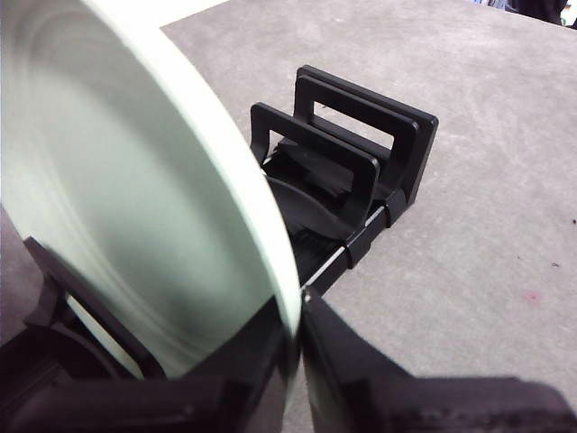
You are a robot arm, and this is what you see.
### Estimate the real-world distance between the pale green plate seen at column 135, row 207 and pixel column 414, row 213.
22.9 cm

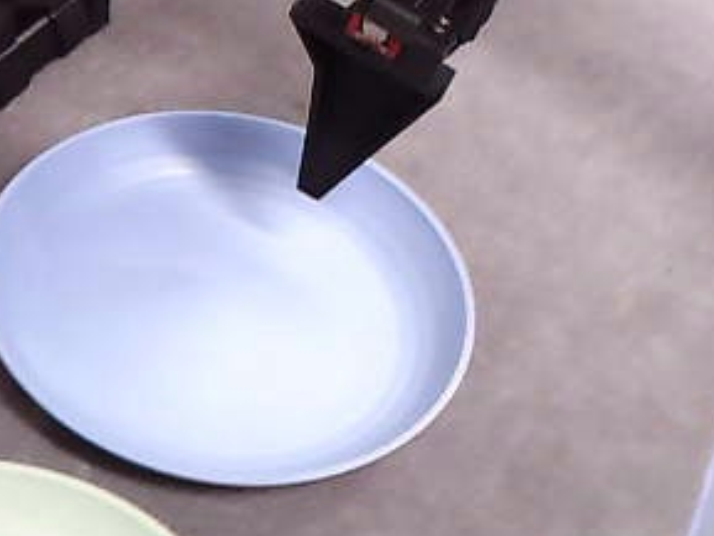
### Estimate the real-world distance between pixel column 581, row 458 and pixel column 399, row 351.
8.8 cm

